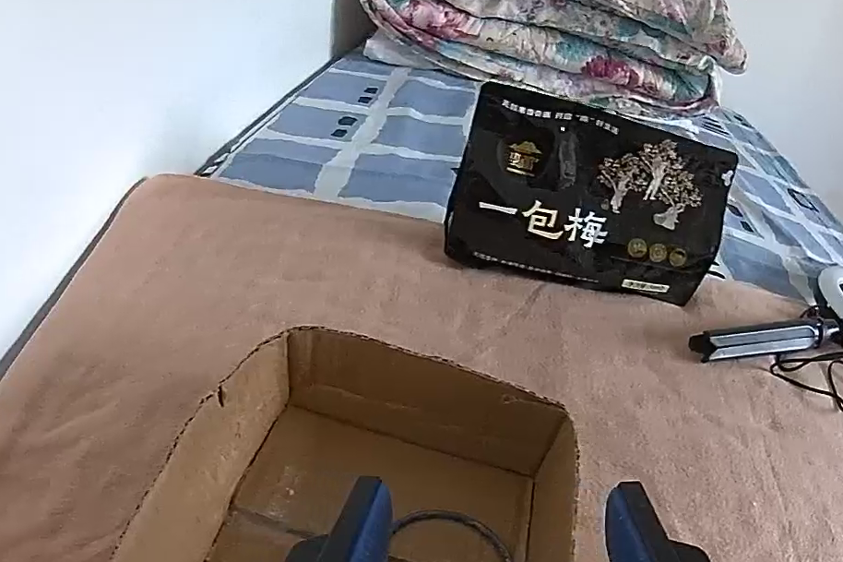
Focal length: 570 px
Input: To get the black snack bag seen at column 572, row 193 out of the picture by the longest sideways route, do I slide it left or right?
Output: left
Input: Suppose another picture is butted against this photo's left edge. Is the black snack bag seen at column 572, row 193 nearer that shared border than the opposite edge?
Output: no
